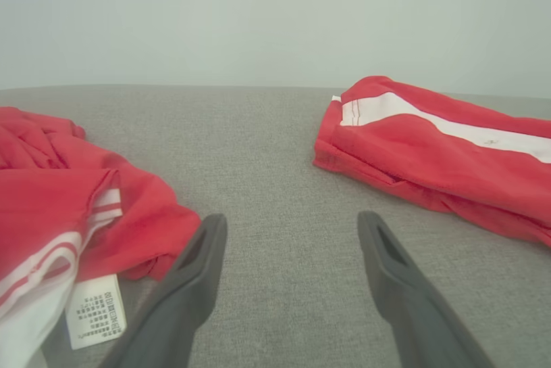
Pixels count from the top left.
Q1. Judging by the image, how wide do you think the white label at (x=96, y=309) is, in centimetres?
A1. approx. 2.6 centimetres

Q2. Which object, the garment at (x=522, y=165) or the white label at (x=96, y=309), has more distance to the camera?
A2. the garment

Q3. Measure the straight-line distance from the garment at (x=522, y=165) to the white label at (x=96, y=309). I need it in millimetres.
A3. approx. 315 millimetres

